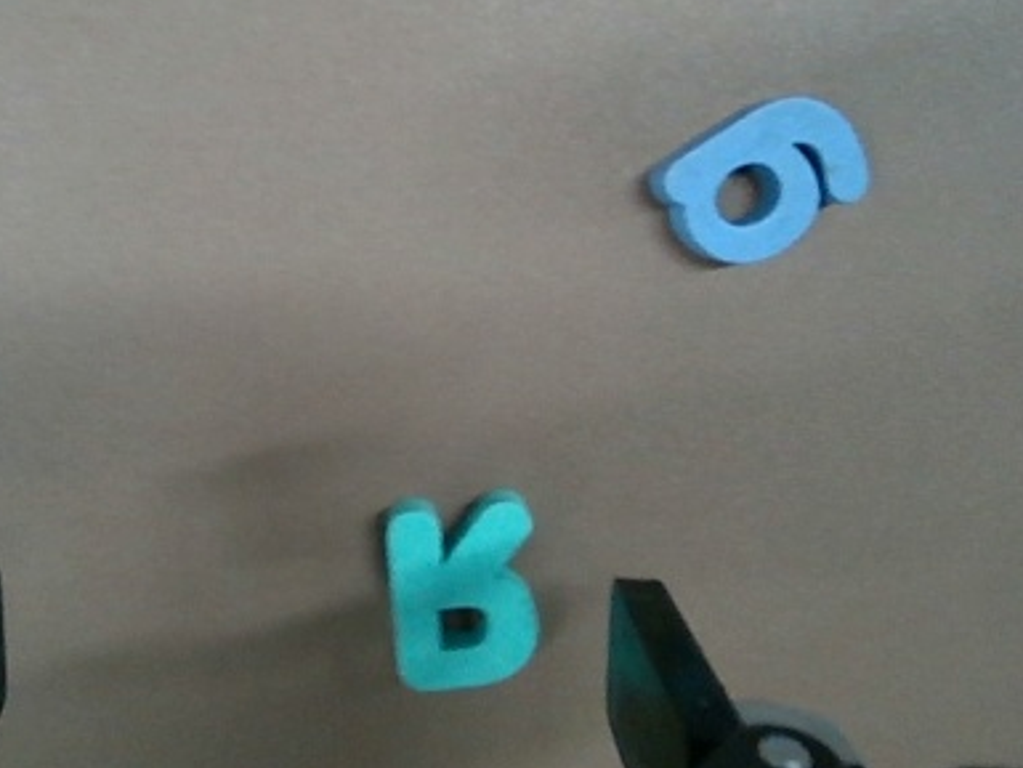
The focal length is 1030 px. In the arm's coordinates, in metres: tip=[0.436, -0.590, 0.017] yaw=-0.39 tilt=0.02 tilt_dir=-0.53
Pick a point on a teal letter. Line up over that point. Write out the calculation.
Teal letter: at (461, 591)
Spot straight below the gripper: (313, 567)
Error right in the picture ≈ 0.026 m
Error up in the picture ≈ -0.001 m
Picture right, in the arm's axes = (cos(yaw), sin(yaw)) = (cos(-0.39), sin(-0.39)) = (0.925, -0.380)
Picture up, in the arm's axes = (-sin(yaw), cos(yaw)) = (0.380, 0.925)
Move = error right · picture right + error up · picture up = 0.026 · (0.925, -0.380) + (-0.001) · (0.380, 0.925) = (0.024, -0.011) m
Target = tip + move = (0.436, -0.590) + (0.024, -0.011) = (0.460, -0.601) m
Distance to move = √(0.024² + (-0.011)²) = 0.026 m
Lined up already (within 0.02 m)? 0.026 ≥ 0.02, so no
